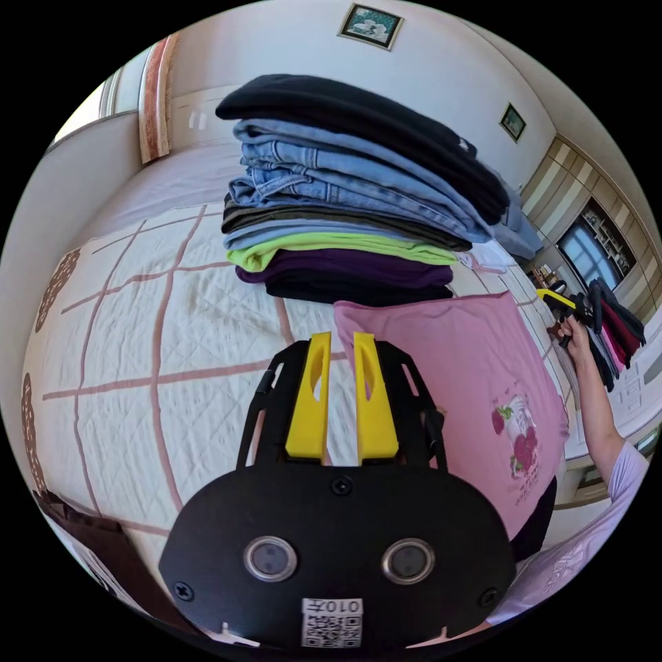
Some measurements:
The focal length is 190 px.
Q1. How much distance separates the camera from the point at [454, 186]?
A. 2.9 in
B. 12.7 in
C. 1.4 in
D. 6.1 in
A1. D. 6.1 in

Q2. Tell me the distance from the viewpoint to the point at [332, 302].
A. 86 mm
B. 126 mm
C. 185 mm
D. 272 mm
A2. D. 272 mm

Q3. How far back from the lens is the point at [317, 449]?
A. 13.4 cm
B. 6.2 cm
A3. B. 6.2 cm

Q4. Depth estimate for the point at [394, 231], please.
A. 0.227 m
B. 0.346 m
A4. A. 0.227 m

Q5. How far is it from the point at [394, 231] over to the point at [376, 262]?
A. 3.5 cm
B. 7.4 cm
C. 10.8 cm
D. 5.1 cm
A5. D. 5.1 cm

